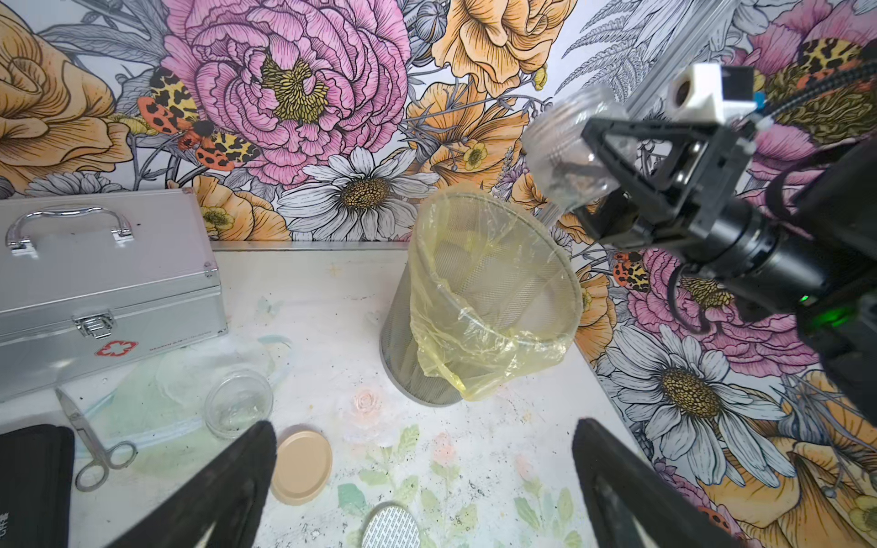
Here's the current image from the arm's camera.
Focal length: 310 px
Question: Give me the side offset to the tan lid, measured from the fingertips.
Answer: 17.3 centimeters to the left

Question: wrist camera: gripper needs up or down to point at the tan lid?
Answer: down

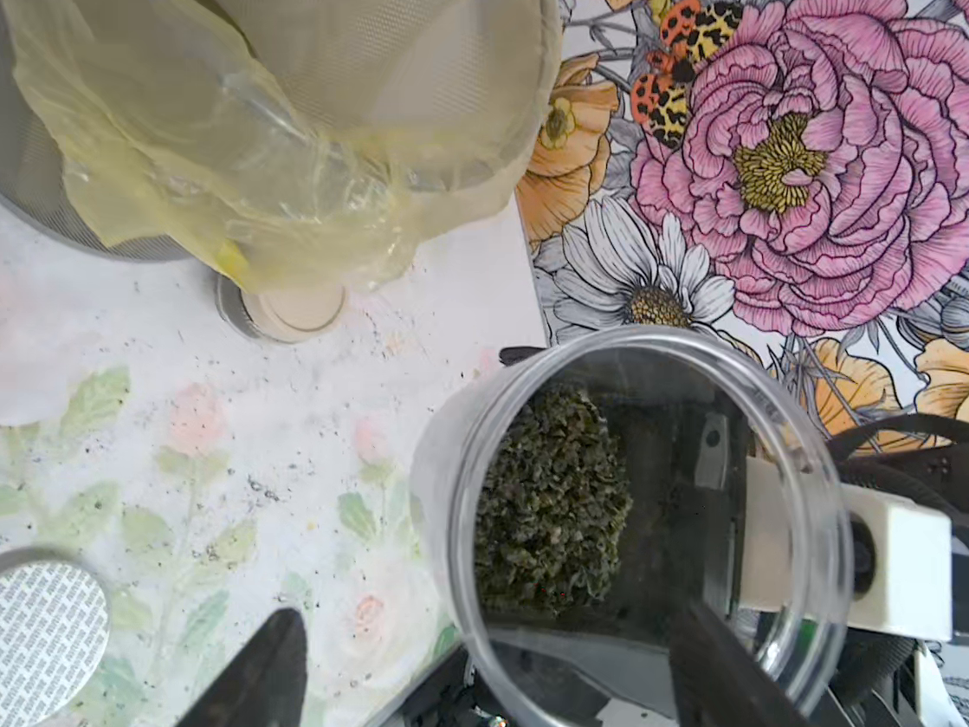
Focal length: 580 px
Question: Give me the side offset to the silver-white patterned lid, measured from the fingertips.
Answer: 26.6 centimeters to the left

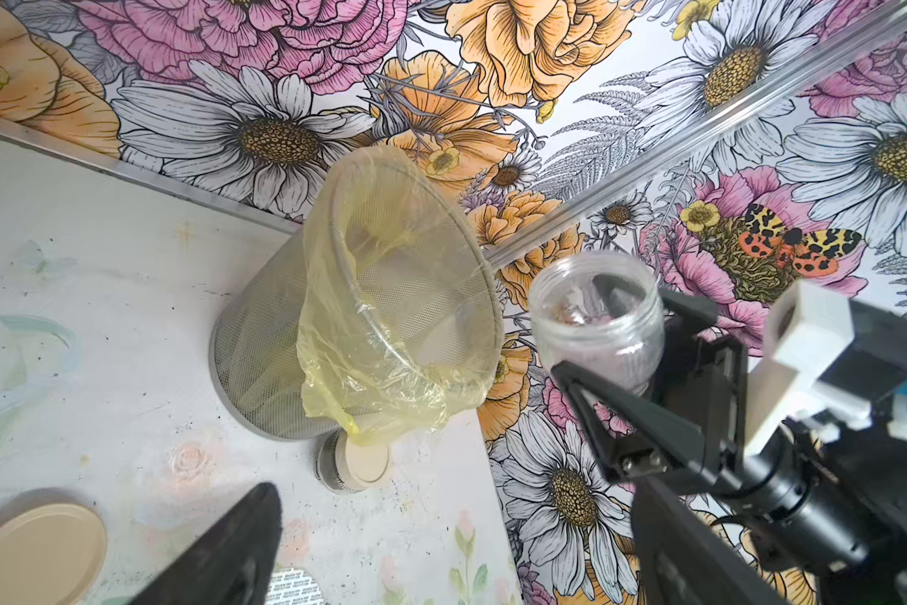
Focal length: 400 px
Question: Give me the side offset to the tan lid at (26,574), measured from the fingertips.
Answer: 32.5 centimeters to the left

